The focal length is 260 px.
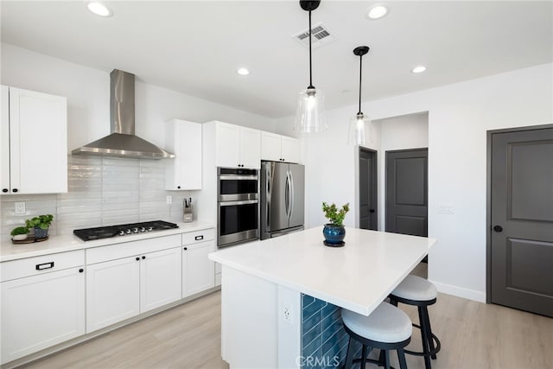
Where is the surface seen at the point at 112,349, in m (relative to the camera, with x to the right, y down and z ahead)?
(-1.42, 1.44, 2.23)

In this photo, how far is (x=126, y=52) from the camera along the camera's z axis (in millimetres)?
2436

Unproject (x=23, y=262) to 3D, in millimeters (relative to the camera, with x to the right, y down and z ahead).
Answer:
(-1948, 599, 1974)

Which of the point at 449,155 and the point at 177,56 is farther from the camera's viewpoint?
the point at 449,155

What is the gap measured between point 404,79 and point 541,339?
2935 mm

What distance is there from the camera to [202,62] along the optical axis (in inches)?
105

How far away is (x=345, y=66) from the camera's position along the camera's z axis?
2734 mm

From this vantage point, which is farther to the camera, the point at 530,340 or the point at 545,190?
the point at 545,190

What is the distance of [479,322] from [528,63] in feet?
9.08

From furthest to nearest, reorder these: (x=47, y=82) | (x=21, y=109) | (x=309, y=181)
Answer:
(x=309, y=181)
(x=47, y=82)
(x=21, y=109)

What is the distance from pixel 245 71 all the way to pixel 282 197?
1.98 metres

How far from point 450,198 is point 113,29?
4.05 meters

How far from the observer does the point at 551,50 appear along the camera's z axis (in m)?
2.43

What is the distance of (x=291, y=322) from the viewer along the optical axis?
4.73 ft

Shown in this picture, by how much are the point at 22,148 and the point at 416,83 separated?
13.7 feet

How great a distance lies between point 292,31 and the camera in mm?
2088

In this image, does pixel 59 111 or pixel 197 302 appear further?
pixel 197 302

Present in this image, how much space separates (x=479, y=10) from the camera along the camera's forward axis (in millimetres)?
1835

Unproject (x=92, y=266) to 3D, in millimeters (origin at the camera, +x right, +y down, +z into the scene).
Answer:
(-1666, 741, 2312)

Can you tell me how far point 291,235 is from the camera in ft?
8.31

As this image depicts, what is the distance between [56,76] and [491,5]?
381 cm

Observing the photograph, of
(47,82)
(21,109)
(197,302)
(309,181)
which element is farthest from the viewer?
(309,181)

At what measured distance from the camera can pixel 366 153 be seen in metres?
4.67
